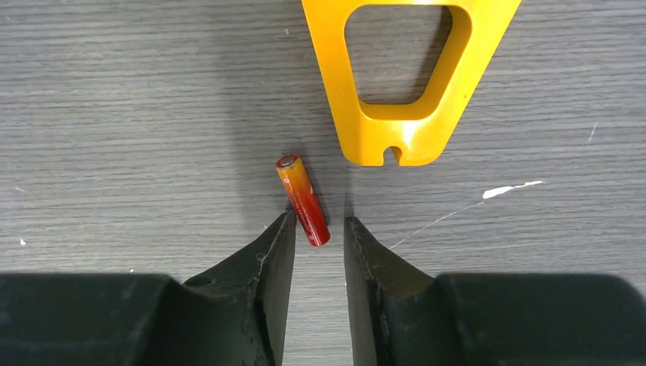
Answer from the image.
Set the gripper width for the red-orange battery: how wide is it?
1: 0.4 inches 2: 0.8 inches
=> 1
